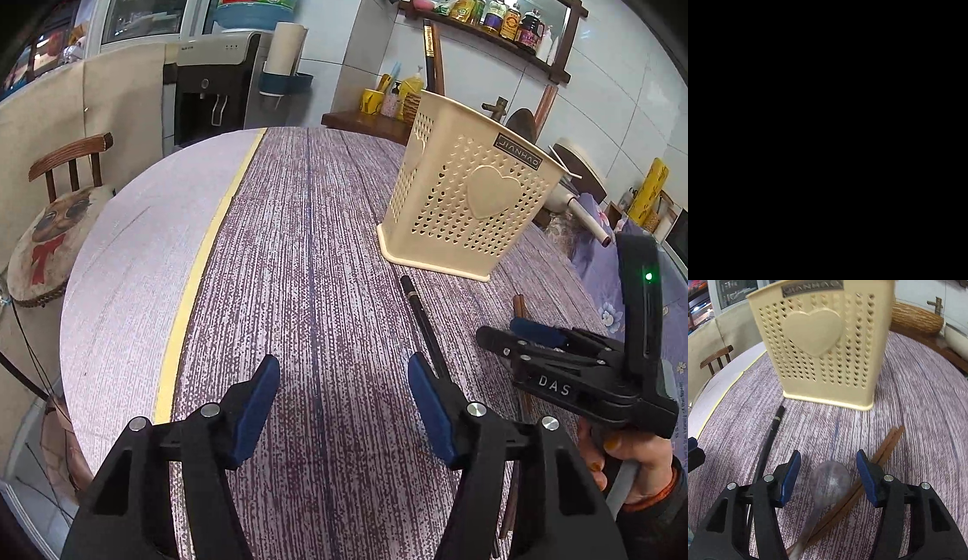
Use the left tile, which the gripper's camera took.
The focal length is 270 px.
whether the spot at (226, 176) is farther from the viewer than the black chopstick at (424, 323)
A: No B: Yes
B

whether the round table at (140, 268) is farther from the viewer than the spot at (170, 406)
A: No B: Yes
B

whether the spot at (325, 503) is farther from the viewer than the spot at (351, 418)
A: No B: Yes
A

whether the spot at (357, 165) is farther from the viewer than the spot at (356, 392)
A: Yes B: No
A

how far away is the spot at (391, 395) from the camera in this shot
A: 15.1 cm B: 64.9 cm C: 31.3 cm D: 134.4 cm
A

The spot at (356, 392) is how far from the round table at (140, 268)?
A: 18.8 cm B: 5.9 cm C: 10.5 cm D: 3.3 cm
A

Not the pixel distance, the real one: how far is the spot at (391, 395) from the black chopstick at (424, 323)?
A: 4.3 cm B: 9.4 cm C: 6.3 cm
C

